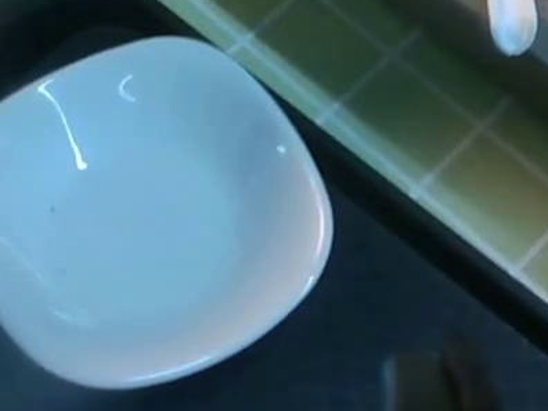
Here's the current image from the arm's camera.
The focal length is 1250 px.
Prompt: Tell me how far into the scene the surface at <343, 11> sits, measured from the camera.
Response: 0.530 m

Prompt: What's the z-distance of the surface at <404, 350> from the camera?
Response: 0.466 m

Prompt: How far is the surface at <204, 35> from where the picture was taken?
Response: 0.515 m

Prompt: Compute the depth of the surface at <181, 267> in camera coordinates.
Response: 0.476 m

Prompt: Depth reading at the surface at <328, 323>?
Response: 0.470 m

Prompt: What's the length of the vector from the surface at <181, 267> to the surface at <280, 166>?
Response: 0.053 m

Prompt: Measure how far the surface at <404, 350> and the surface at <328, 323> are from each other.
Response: 0.030 m

